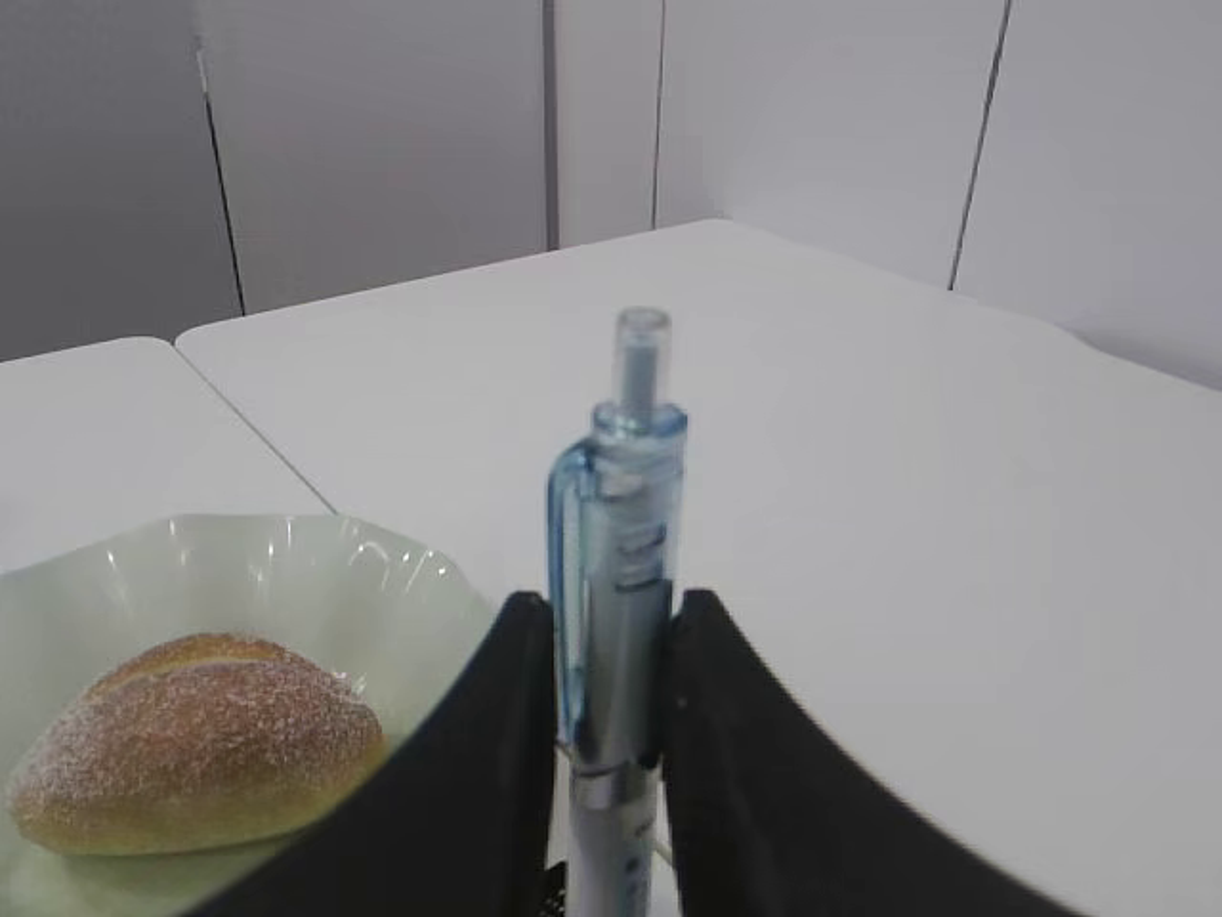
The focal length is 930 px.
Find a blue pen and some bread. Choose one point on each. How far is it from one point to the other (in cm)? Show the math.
Blue pen: at (617, 486), depth ≈ 10.0 cm
Bread: at (218, 740), depth ≈ 29.5 cm
Gap in the image plane ≈ 15.4 cm
Depth gap = 29.5 − 10.0 = 19.5 cm
Total distance = √(gap in the image plane² + depth gap²) = √(15.4² + 19.5²) = 24.8 cm
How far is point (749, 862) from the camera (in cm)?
6.6
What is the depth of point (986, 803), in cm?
35.4
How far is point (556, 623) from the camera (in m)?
0.11
